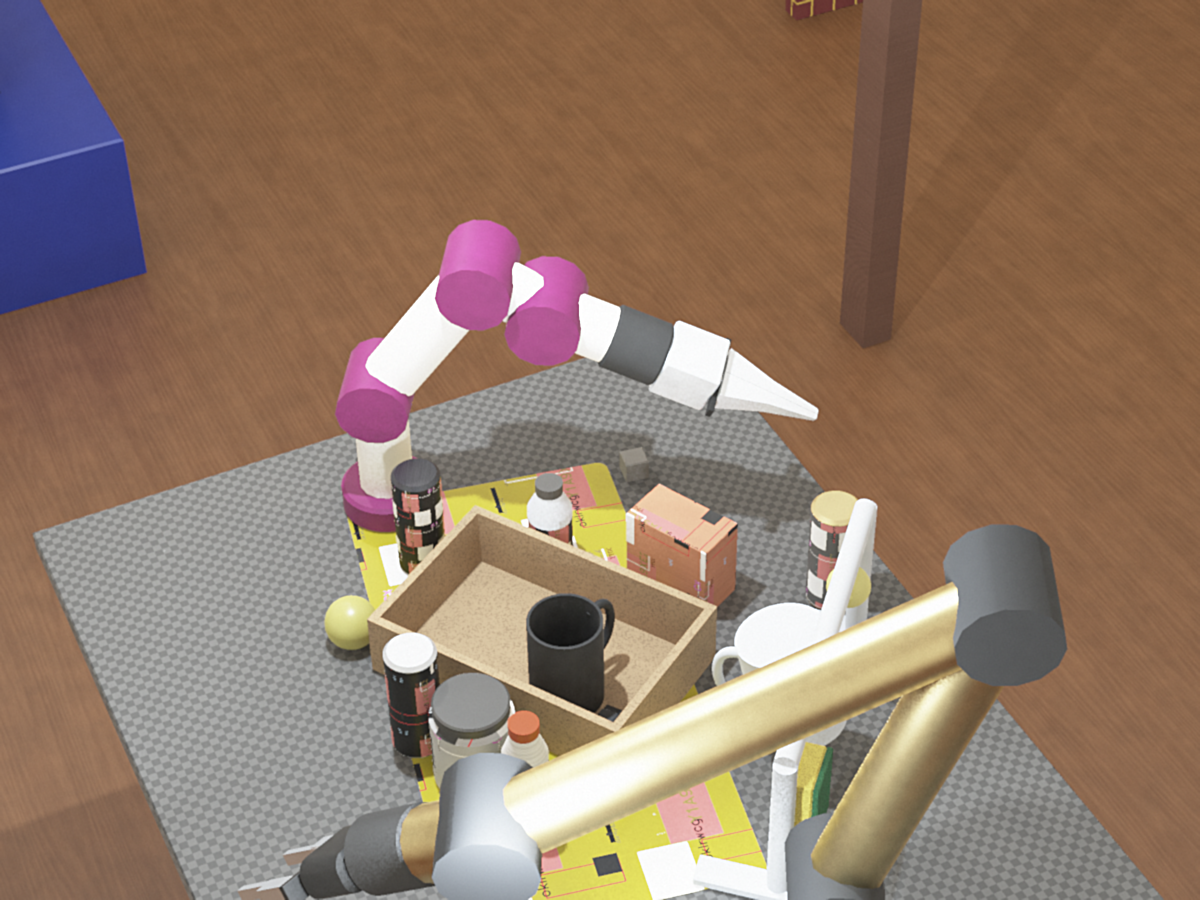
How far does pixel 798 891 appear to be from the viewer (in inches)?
77.56

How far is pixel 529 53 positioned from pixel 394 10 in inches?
12.81

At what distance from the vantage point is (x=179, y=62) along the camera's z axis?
4.56 metres

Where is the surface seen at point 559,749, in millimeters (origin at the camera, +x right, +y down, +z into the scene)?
(-41, 301, 2323)

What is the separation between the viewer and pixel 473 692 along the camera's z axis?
7.379 ft

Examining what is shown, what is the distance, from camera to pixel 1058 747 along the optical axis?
3.21 meters

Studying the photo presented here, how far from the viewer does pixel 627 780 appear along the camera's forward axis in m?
1.78

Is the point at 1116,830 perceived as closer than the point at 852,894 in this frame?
No

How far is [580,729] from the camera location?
228.3 cm

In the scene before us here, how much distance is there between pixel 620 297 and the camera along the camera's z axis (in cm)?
397.6

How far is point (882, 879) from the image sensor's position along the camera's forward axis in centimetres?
196.3

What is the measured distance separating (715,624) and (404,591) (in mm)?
325

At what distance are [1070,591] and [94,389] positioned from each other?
63.36 inches

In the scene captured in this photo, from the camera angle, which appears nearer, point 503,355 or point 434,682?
point 434,682

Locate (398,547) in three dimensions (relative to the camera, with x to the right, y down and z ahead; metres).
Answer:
(-0.219, 0.106, 2.509)

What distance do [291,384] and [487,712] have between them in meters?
1.67

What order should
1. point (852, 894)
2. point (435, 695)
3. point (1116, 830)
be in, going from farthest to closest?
point (1116, 830), point (435, 695), point (852, 894)
